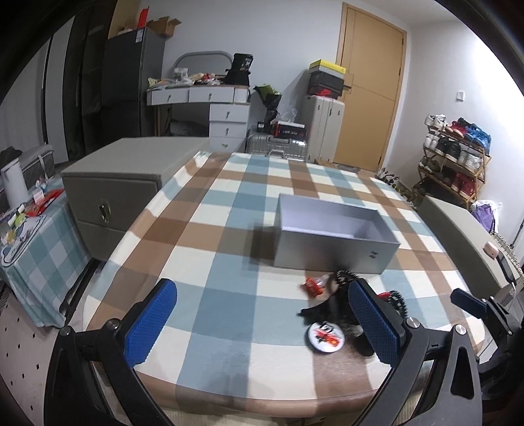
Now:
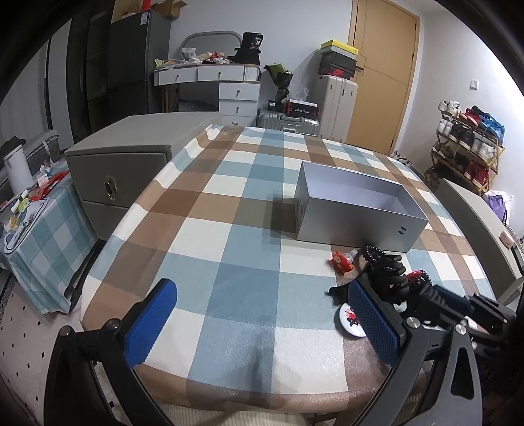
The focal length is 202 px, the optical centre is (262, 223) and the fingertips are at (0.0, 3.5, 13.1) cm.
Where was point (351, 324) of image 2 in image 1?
[320, 341]
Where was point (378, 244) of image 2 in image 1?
[350, 268]
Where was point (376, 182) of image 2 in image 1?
[351, 210]
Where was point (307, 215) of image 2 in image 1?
[281, 245]
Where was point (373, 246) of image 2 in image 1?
[346, 270]
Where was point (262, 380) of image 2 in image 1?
[239, 387]
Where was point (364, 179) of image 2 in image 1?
[339, 208]
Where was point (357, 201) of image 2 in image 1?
[330, 230]
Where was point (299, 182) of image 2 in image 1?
[277, 212]
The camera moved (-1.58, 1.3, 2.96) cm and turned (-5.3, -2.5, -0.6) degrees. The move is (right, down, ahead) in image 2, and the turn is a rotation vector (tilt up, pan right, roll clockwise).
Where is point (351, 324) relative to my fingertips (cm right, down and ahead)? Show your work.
In image 1: (320, 341)
Lens distortion: too large to triangulate
Estimated depth ≈ 15.7 cm
Right of the camera ≈ 8.3 cm
Down from the camera ≈ 9.3 cm
Offset = (right, down, depth) − fingertips = (8.3, 9.3, 15.7) − (0.0, 3.5, 13.1) = (8.3, 5.8, 2.6) cm
Between the fingers? no
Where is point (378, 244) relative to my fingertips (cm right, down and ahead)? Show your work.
In image 1: (350, 268)
Lens distortion: too large to triangulate
Estimated depth ≈ 23.8 cm
Right of the camera ≈ 15.5 cm
Down from the camera ≈ 2.8 cm
Offset = (right, down, depth) − fingertips = (15.5, 2.8, 23.8) − (0.0, 3.5, 13.1) = (15.5, -0.7, 10.7) cm
Between the fingers? no
